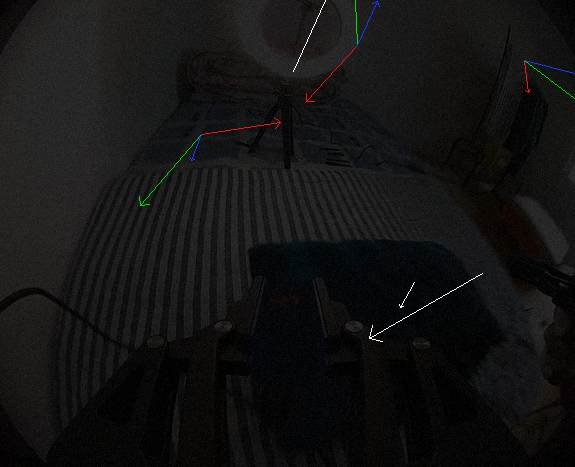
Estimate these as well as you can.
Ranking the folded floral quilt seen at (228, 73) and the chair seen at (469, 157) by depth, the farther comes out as the chair.
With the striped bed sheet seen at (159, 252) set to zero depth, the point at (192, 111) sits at 41.9 centimetres.
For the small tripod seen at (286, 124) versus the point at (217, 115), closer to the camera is the small tripod seen at (286, 124).
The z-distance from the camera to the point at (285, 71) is 37.1 centimetres.
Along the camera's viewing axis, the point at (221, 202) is 38.6 centimetres out.
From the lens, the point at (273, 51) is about 33.3 centimetres away.
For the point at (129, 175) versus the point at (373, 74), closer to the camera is the point at (129, 175).
